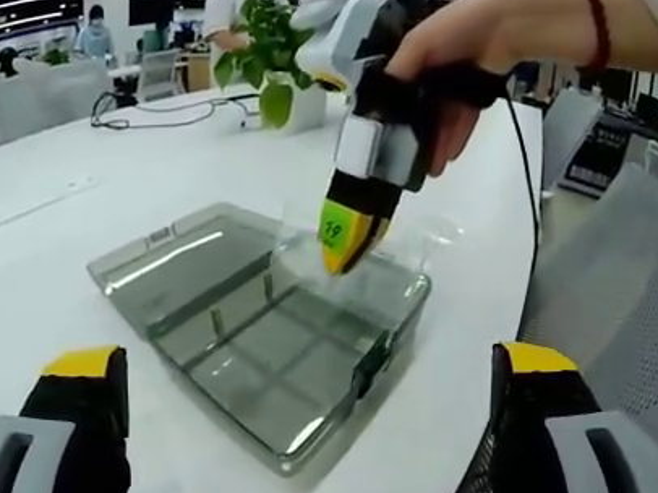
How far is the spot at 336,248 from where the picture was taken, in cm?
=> I'd say 20.7 cm.
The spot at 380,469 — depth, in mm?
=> It's about 167 mm away.
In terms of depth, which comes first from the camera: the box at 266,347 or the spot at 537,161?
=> The box at 266,347, it seems.
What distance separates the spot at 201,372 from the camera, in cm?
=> About 21.3 cm from the camera.
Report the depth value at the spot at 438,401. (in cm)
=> Depth: 20.6 cm.
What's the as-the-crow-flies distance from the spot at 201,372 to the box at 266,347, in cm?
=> About 5.0 cm.
